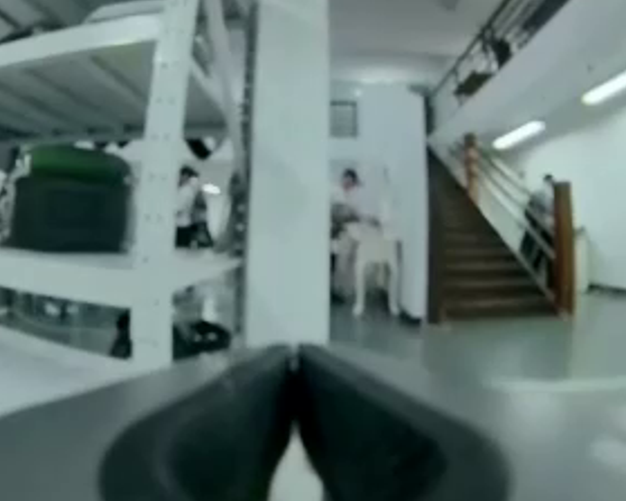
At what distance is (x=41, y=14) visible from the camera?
80.3 cm

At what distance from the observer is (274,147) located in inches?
35.00

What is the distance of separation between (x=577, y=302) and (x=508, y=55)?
3.278 m

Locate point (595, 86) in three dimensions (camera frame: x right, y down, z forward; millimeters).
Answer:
(3455, -1781, 3118)

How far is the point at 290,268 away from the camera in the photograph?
91.8 cm

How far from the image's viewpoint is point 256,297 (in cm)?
90.5

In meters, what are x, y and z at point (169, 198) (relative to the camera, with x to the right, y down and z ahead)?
(-0.207, -0.070, 0.458)

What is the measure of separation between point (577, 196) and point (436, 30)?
159.86 inches

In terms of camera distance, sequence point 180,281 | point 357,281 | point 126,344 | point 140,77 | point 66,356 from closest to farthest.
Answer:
point 180,281 → point 140,77 → point 66,356 → point 126,344 → point 357,281

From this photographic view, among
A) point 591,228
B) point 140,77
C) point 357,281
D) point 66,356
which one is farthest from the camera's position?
point 591,228

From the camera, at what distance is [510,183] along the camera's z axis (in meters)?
3.871

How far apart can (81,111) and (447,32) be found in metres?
6.877

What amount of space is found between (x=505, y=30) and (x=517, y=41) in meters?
0.250

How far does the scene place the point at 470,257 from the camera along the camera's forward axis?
361.8cm

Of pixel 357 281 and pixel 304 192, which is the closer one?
pixel 304 192

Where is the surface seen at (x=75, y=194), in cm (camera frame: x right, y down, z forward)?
(-51.3, -10.4, 62.5)

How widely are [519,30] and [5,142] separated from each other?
5096mm

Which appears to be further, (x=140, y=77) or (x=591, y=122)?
(x=591, y=122)

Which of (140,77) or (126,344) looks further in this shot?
(126,344)

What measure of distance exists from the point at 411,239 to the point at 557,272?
58.49 inches

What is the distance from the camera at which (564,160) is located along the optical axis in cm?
407.7

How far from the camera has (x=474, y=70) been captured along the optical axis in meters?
4.554

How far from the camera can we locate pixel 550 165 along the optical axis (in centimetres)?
437.0
